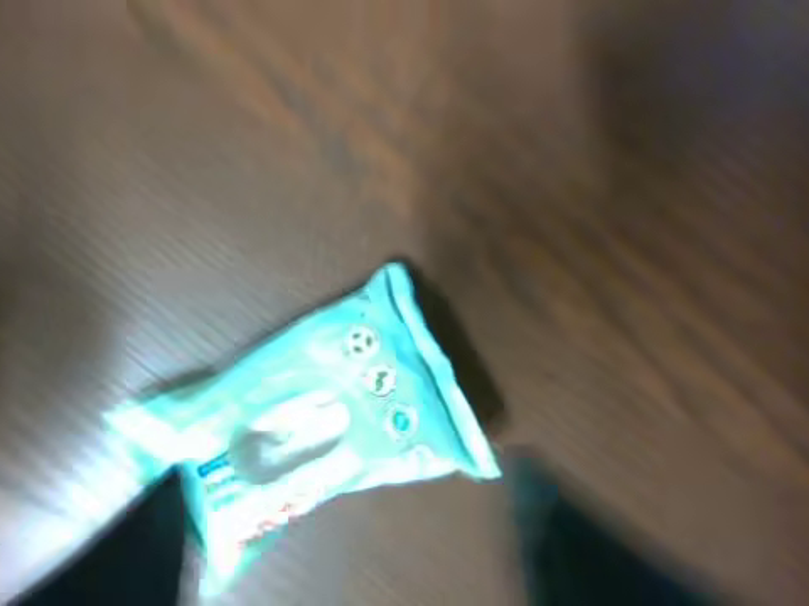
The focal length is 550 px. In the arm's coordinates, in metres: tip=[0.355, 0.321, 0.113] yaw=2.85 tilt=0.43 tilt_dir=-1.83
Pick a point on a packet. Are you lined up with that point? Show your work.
Packet: pixel (332, 418)
Spot straight below the gripper: (342, 392)
Error right in the image ~ -0.003 m
Error up in the image ~ -0.009 m
Image right, in the arm's axes = (cos(yaw), sin(yaw)) = (cos(2.85), sin(2.85)) = (-0.958, 0.287)
Image up, in the arm's axes = (-sin(yaw), cos(yaw)) = (-0.287, -0.958)
Move = error right * image right + error up * image up = -0.003 * (-0.958, 0.287) + (-0.009) * (-0.287, -0.958) = (0.005, 0.008) m
Target = tip + move = (0.355, 0.321) + (0.005, 0.008) = (0.360, 0.329) m
Length of the move = sqrt(0.005**2 + 0.008**2) = 0.009 m
Lined up (within 0.02 m)? 0.009 < 0.02, so yes
